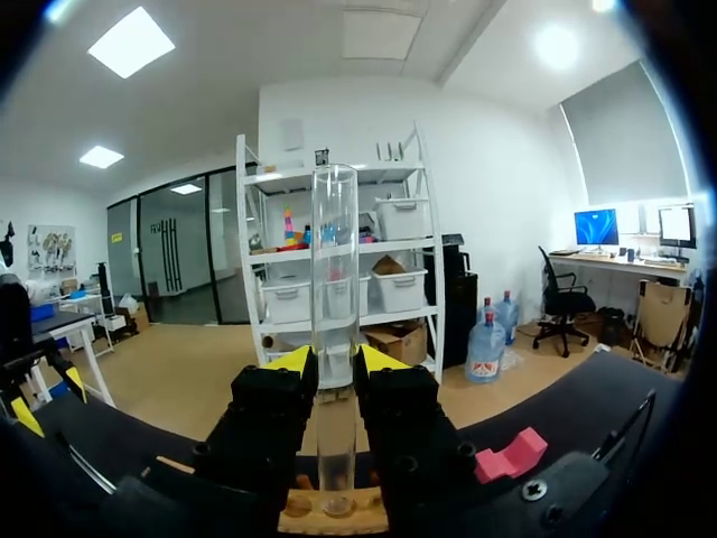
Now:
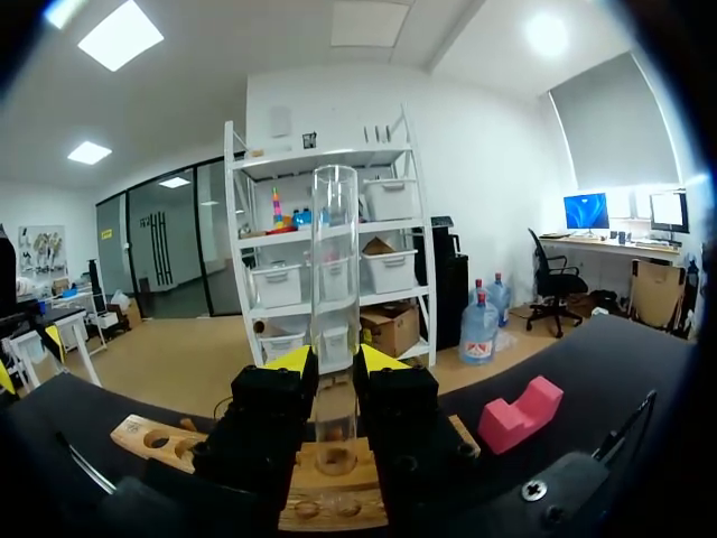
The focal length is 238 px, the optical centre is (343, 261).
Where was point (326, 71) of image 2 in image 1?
[339, 83]
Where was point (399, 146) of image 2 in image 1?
[411, 164]
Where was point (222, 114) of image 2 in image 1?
[233, 125]
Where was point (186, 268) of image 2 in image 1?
[196, 274]
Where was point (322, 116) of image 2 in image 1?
[333, 130]
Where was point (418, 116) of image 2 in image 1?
[430, 130]
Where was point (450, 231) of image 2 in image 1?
[461, 249]
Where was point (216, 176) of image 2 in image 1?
[228, 185]
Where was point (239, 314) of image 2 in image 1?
[247, 323]
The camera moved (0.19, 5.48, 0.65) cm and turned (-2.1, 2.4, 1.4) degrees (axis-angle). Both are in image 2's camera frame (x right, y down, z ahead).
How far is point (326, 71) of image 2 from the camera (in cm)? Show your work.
Match in image 1: (339, 83)
Lens distortion: too large to triangulate
Estimated depth ≈ 159.6 cm
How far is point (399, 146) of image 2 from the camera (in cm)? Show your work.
Match in image 1: (411, 164)
Lens distortion: too large to triangulate
Estimated depth ≈ 128.0 cm
